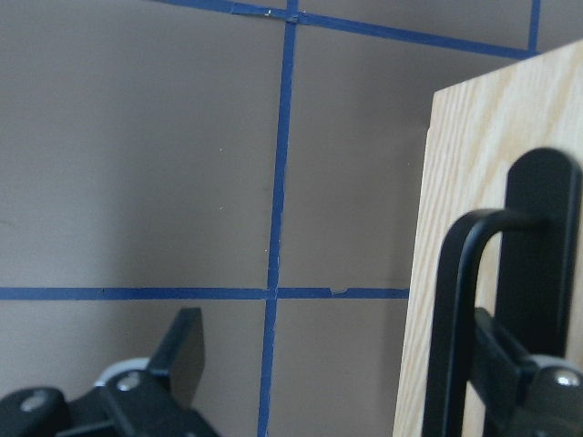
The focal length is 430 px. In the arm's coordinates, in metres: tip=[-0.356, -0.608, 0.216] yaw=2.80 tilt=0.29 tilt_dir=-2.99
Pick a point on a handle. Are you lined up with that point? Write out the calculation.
Handle: pixel (455, 319)
Spot straight below the gripper: (254, 246)
Offset right in the image ≈ 0.031 m
Offset up in the image ≈ 0.007 m (as if seen from straight overhead; perspective puts the point's pixel below the landing spot)
Image right, in the arm's axes = (cos(yaw), sin(yaw)) = (cos(2.80), sin(2.80)) = (-0.942, 0.335)
Image up, in the arm's axes = (-sin(yaw), cos(yaw)) = (-0.335, -0.942)
Move = offset right × image right + offset up × image up = 0.031 × (-0.942, 0.335) + 0.007 × (-0.335, -0.942) = (-0.032, 0.004) m
New position = tip + move = (-0.356, -0.608) + (-0.032, 0.004) = (-0.388, -0.604) m
Length of the move = √((-0.032)² + 0.004²) = 0.032 m
Lined up (within 0.02 m)? 0.032 ≥ 0.02, so no
